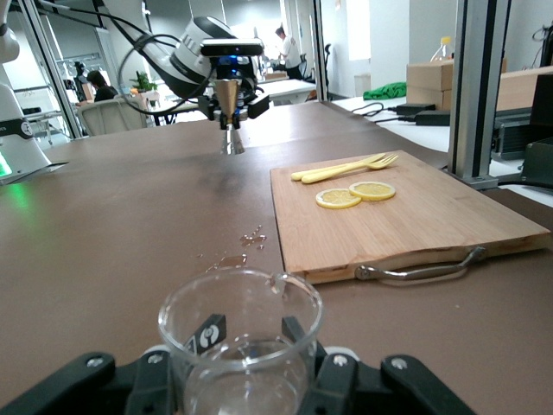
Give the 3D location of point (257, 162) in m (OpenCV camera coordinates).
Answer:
(-0.044, -0.100, 0.714)

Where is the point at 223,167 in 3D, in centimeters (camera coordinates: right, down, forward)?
(-11.8, -8.9, 71.5)

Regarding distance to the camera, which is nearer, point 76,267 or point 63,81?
point 76,267

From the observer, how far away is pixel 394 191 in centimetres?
41.5

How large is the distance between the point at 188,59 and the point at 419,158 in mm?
471

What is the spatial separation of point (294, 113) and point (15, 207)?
947 mm

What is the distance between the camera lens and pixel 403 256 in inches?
11.61

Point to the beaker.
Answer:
(238, 341)

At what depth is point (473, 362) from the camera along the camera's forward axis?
0.204 m

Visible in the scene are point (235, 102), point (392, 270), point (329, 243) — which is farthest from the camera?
point (235, 102)

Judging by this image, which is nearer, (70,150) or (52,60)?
(70,150)

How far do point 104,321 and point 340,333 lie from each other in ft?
0.672

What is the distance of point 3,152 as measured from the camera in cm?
86.7

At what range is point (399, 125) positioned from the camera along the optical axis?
883 millimetres

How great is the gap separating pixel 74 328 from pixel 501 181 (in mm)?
520

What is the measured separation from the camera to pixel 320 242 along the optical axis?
0.331 m

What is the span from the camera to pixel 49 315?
0.312 m

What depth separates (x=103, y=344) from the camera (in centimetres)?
26.5
